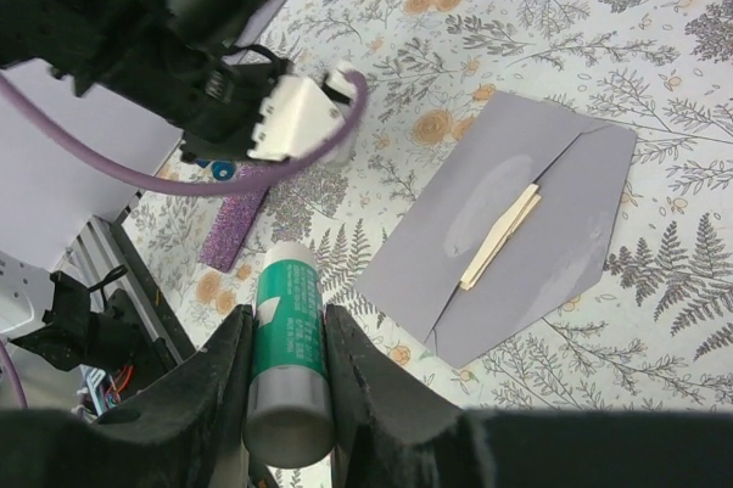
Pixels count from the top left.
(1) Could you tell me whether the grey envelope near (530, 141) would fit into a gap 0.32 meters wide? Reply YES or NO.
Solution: YES
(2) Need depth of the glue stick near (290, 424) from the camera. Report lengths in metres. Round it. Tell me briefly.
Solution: I'd estimate 0.11 meters.
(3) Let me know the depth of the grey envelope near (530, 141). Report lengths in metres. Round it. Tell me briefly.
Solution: It's 0.43 meters away.
